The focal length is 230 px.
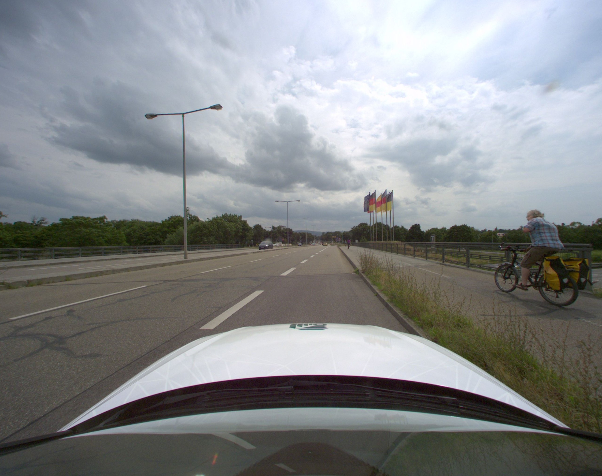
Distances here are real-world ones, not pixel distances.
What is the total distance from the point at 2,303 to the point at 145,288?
2784 millimetres

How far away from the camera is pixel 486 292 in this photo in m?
5.59

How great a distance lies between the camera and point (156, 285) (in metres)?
7.69

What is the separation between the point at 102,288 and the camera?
729 cm

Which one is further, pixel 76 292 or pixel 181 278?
pixel 181 278

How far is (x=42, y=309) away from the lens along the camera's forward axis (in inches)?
197

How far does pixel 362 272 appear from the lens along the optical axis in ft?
32.0

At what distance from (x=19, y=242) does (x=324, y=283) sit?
106479 mm

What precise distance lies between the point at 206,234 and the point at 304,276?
51.5 meters

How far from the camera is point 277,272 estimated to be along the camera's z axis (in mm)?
10807

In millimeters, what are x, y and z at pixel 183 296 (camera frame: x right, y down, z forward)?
(-3162, 1559, 6198)

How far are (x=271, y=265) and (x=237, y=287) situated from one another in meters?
6.83

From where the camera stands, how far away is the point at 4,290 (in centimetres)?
670

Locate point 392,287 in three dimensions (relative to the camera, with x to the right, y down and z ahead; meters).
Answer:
(2.28, 1.22, 5.65)

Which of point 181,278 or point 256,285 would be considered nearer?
point 256,285

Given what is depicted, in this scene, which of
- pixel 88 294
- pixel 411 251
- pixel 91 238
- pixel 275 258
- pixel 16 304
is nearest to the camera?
pixel 16 304

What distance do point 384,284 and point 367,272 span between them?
2.59 meters

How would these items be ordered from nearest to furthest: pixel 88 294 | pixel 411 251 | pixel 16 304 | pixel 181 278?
pixel 16 304
pixel 88 294
pixel 181 278
pixel 411 251

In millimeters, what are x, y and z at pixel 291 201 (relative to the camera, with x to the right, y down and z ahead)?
(-2077, -7986, 50225)

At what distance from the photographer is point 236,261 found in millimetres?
16695

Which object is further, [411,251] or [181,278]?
[411,251]

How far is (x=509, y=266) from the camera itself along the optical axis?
532cm

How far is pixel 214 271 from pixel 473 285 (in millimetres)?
10090
